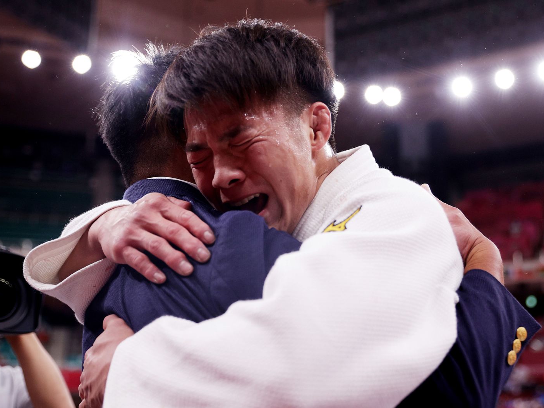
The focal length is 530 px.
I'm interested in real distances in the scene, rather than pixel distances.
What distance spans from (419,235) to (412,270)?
57 mm

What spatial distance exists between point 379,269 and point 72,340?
7412 millimetres

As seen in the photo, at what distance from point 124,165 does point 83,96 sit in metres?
3.96

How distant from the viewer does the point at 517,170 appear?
774 cm

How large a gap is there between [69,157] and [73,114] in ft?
4.82

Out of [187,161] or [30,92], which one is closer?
[187,161]

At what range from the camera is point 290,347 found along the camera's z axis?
600 millimetres

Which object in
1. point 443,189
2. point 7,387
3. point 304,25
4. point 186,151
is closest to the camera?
point 186,151

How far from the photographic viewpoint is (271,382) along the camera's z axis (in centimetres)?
59

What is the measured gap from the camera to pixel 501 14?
5.40 m

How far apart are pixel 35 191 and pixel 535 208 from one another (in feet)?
23.6

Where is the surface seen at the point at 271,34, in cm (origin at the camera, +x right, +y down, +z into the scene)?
(0, -32, 100)

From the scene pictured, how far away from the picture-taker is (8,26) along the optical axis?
572 cm

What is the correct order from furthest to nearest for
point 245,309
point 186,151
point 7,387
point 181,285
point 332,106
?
1. point 7,387
2. point 332,106
3. point 186,151
4. point 181,285
5. point 245,309

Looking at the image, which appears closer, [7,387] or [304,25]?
[7,387]

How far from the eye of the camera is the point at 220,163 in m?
0.95

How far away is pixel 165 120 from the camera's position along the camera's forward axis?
3.32ft

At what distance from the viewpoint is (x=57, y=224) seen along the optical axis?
26.3 feet

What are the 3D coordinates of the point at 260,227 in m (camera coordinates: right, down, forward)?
(-0.02, 0.03, 0.77)

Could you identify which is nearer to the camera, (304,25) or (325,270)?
(325,270)

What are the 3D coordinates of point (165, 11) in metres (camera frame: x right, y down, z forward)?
(-0.88, -1.59, 4.38)

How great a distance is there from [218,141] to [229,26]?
0.24 m

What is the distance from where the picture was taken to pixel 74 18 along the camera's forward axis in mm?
5018
